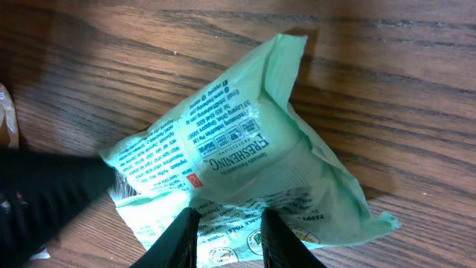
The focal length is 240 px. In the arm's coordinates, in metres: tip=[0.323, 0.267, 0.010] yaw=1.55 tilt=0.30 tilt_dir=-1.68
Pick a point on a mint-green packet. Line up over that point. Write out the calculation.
Mint-green packet: at (230, 158)
Going straight down, the gripper lands at: (235, 221)
Error right in the picture ≈ 0.001 m
Error up in the picture ≈ 0.033 m
Picture right, in the arm's axes = (cos(yaw), sin(yaw)) = (cos(1.55), sin(1.55)) = (0.021, 1.000)
Picture up, in the arm's axes = (-sin(yaw), cos(yaw)) = (-1.000, 0.021)
Move = error right · picture right + error up · picture up = 0.001 · (0.021, 1.000) + 0.033 · (-1.000, 0.021) = (-0.033, 0.002) m
Target = tip + move = (0.323, 0.267) + (-0.033, 0.002) = (0.290, 0.269) m
Length of the move = √((-0.033)² + 0.002²) = 0.033 m
Lined up before the move (within 0.02 m)? 0.033 ≥ 0.02, so no
